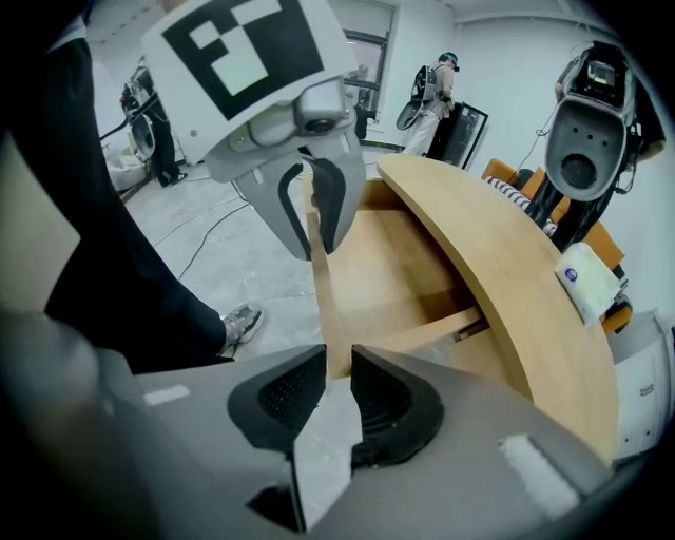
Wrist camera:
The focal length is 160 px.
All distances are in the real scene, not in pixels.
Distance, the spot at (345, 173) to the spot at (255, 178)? About 2.6 inches.
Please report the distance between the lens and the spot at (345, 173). About 4.5 inches.
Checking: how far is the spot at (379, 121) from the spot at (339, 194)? About 124.7 inches.
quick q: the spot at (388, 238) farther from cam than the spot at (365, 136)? No.
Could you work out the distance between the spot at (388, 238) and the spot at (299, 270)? About 19.0 inches.
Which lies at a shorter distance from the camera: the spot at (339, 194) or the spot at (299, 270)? The spot at (339, 194).
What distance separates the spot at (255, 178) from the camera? About 3.7 inches.
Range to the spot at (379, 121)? About 82.5 inches.
